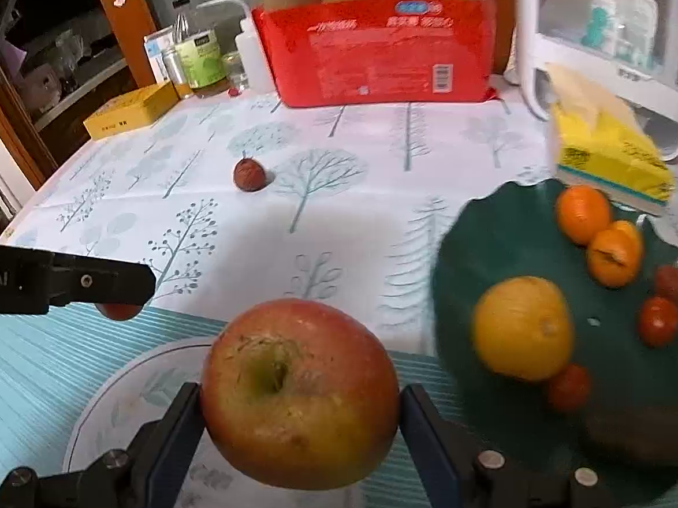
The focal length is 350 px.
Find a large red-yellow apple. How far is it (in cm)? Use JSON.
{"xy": [299, 386], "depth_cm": 9.1}
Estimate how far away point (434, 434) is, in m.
0.083
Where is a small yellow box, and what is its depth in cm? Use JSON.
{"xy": [132, 109], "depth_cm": 50.9}
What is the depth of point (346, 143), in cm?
34.8
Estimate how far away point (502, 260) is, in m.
0.214
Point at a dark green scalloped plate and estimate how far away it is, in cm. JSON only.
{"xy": [504, 235], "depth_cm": 22.0}
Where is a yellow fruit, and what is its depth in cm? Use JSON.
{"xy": [520, 329], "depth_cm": 14.2}
